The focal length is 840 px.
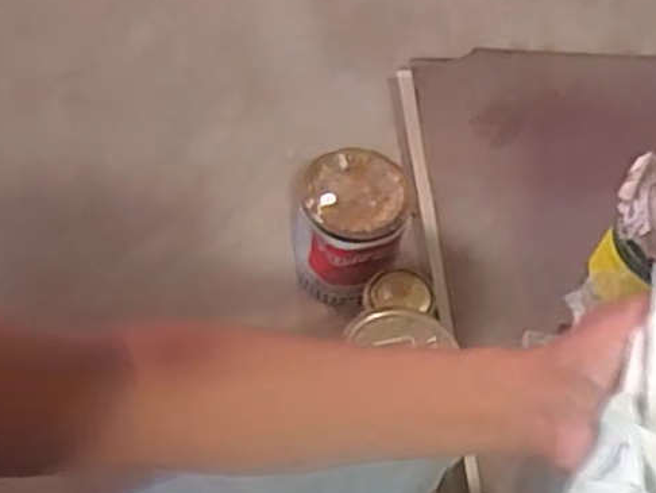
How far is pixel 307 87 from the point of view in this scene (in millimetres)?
1621

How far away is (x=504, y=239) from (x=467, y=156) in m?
0.16

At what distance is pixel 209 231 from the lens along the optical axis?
4.771ft

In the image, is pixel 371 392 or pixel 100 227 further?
pixel 100 227

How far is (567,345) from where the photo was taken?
15.45 inches

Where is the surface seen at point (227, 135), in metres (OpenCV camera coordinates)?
(-0.188, -0.206, 1.563)

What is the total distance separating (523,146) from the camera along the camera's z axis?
1463 mm

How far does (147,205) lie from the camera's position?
1492 millimetres

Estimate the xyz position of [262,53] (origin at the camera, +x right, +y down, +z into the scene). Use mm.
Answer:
(-129, -378, 1653)

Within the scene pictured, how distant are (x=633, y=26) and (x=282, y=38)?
0.76 metres

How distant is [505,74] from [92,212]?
765mm

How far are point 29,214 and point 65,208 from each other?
0.212 ft

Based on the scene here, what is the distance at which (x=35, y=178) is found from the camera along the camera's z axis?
5.002 feet

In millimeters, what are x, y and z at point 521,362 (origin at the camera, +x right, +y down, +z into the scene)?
(92, 55, 402)

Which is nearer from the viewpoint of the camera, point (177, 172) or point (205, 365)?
point (205, 365)

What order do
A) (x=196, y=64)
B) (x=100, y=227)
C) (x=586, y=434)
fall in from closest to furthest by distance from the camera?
(x=586, y=434)
(x=100, y=227)
(x=196, y=64)

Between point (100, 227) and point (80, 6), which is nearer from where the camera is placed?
point (100, 227)

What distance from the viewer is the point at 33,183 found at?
151.9 cm

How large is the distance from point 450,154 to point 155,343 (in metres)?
1.07

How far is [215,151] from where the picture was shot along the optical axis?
1.54 meters

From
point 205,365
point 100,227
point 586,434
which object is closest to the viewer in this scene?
point 586,434

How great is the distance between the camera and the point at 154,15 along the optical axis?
1.68m

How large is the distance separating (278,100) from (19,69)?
0.53 m
